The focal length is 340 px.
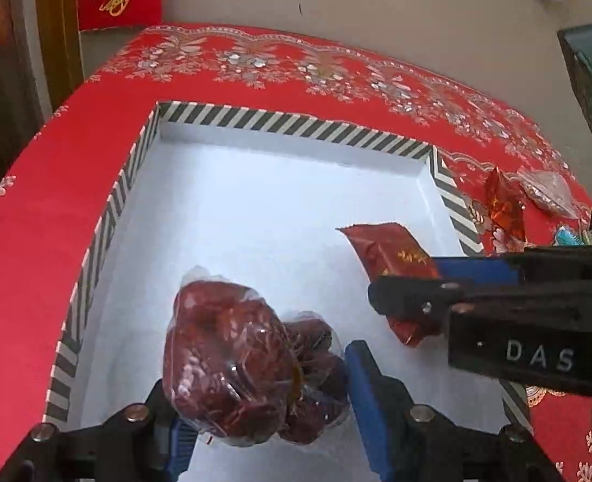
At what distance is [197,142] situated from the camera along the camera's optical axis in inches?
9.55

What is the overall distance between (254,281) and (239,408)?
0.368 ft

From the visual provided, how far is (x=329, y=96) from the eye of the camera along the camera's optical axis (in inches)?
14.09

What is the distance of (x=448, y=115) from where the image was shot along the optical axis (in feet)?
1.395

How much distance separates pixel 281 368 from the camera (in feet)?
0.269

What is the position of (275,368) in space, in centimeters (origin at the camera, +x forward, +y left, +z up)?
(8.1, 0.5, -3.2)

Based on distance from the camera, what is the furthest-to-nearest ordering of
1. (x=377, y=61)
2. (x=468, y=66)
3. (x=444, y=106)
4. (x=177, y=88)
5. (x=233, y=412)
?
(x=468, y=66) → (x=377, y=61) → (x=444, y=106) → (x=177, y=88) → (x=233, y=412)

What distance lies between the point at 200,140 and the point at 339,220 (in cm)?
12.1

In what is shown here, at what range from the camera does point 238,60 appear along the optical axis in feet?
1.251

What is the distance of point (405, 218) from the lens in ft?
0.804

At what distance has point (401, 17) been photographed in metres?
0.486

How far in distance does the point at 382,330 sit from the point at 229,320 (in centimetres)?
12.3

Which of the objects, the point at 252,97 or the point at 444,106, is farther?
the point at 444,106

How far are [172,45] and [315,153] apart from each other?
0.994 feet

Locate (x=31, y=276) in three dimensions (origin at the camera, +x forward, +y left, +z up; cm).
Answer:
(15.0, 15.5, -1.8)

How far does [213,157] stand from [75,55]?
521 millimetres

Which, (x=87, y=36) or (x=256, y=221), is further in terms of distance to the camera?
(x=87, y=36)

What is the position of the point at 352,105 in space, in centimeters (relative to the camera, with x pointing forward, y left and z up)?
(35.7, -6.6, 15.5)

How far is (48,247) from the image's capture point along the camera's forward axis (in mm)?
164

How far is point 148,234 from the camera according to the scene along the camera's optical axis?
18.5 cm

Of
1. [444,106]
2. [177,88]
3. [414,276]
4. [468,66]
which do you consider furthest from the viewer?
[468,66]

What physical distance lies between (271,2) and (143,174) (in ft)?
1.494

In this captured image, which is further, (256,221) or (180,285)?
(256,221)
